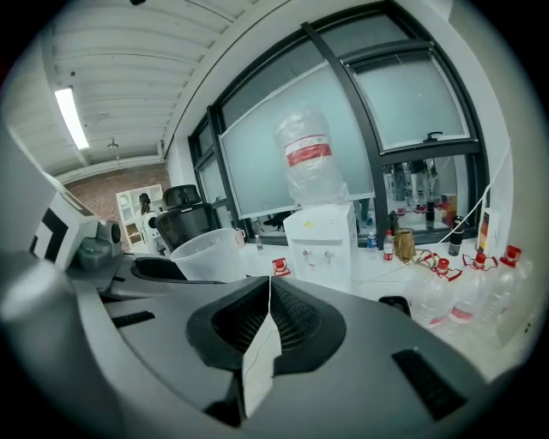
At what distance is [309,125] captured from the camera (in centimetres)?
46.3

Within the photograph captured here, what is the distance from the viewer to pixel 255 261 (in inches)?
48.44

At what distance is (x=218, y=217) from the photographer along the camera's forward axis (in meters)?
2.359

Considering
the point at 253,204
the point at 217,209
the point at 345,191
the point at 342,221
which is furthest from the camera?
the point at 217,209

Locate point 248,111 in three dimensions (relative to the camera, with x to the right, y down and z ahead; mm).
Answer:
(-291, -1197, 1221)

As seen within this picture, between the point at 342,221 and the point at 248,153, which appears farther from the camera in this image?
the point at 248,153

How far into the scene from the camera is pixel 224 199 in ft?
6.087

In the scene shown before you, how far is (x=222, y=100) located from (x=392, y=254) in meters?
2.516

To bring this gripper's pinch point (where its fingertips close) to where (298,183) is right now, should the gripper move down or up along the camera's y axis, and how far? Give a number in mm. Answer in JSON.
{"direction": "up", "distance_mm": 199}

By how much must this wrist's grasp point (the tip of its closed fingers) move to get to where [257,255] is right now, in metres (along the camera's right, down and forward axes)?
(-0.168, 0.366, 1.251)

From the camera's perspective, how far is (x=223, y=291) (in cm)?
7.5

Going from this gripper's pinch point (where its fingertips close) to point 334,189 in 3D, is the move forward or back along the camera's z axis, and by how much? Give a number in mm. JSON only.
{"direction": "forward", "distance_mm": 417}

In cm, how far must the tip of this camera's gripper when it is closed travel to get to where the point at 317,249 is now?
50.4

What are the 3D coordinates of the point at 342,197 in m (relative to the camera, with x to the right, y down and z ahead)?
(0.303, -0.082, 0.529)

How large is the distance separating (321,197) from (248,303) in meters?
0.537

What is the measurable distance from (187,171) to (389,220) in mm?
2882

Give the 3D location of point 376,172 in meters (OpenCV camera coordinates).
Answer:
(0.697, -0.297, 0.727)

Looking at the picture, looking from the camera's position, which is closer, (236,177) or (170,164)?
(236,177)

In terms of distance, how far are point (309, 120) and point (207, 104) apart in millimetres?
1948

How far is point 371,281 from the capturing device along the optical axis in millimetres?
652

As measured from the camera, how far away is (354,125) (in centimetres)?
75.8

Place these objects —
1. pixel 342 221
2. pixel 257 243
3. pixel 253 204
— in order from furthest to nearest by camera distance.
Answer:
1. pixel 253 204
2. pixel 257 243
3. pixel 342 221

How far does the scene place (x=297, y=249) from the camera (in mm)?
624

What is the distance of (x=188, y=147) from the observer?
6.763ft

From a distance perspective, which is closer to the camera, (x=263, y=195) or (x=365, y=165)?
(x=365, y=165)

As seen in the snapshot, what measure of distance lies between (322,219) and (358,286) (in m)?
0.593

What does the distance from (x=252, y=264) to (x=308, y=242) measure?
80.8 centimetres
